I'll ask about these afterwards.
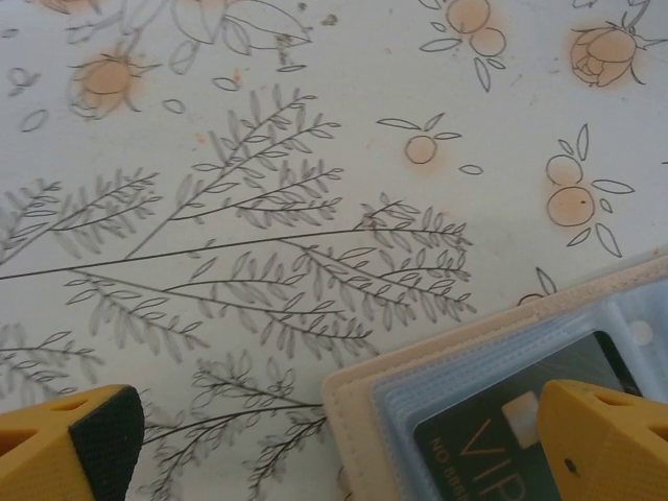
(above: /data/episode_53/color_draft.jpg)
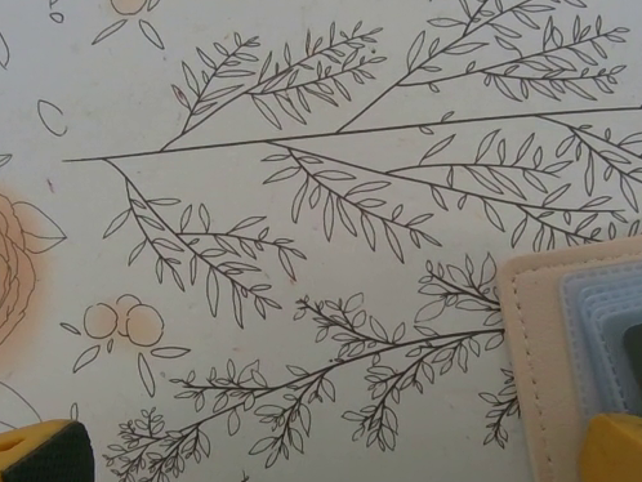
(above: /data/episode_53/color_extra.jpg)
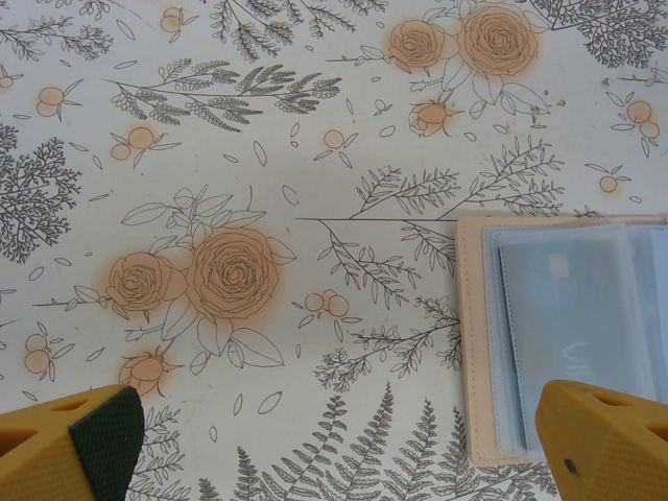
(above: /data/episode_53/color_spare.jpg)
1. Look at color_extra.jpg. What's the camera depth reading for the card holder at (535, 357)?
Looks like 100 millimeters.
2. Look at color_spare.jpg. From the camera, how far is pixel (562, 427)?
Close to 84 millimeters.
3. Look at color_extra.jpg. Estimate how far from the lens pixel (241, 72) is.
I'd say 116 millimeters.
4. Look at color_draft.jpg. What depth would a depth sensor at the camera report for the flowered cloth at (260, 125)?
114 millimeters or so.
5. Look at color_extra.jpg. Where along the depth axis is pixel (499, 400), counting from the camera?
Pixel (499, 400) sits about 101 millimeters away.
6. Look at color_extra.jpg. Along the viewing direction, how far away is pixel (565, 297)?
Depth: 100 millimeters.
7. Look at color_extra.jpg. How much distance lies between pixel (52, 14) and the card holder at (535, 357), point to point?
About 136 millimeters, straight-line.
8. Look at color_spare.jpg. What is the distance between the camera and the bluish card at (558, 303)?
Somewhere near 185 millimeters.
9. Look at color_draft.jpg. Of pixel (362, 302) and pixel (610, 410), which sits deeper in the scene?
That would be pixel (362, 302).
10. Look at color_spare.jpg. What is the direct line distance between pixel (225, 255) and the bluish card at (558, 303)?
Straight line: 152 millimeters.
